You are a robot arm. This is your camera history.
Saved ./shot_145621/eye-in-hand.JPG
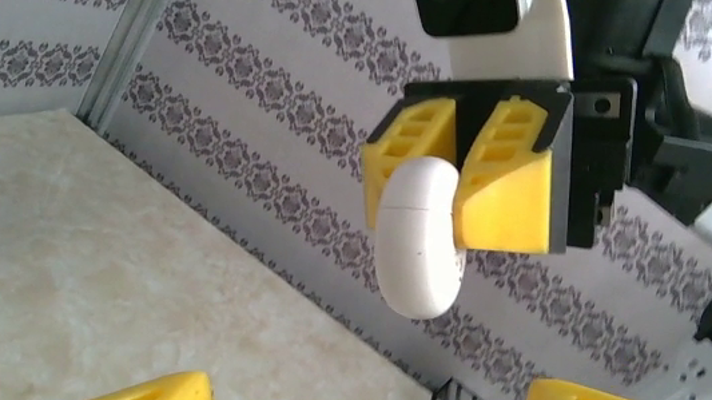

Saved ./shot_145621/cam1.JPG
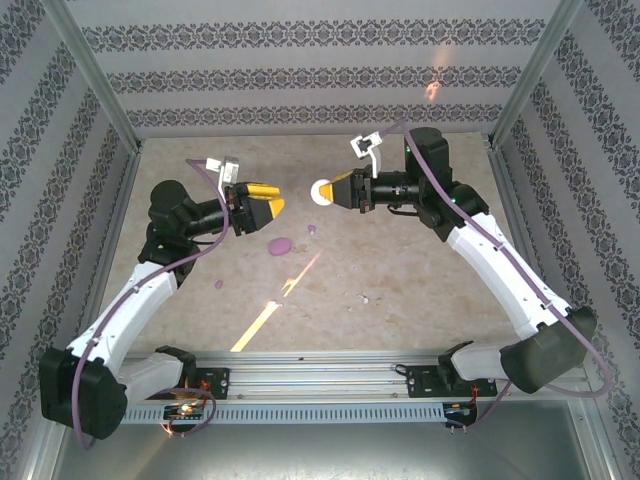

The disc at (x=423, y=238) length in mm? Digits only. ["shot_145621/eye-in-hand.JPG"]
48

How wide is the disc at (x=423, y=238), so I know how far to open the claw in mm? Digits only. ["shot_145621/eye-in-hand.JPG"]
23

